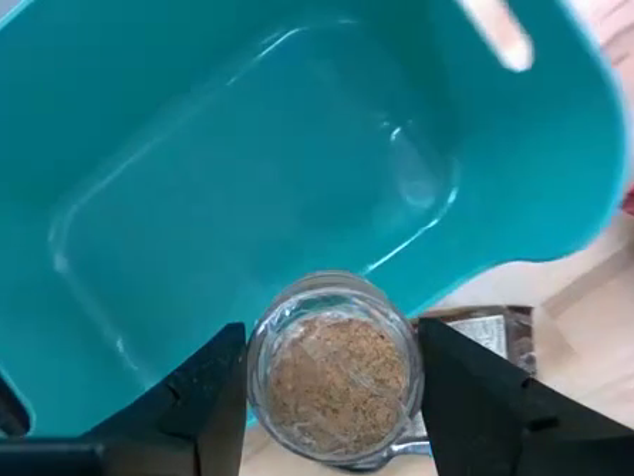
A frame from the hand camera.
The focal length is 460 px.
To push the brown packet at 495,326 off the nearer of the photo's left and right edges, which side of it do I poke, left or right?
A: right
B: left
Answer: B: left
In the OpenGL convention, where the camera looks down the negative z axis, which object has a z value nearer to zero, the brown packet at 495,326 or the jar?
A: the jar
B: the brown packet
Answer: A: the jar
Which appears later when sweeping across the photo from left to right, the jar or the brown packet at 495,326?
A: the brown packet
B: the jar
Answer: A: the brown packet
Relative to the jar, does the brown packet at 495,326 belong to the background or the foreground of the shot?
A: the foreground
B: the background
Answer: B: the background
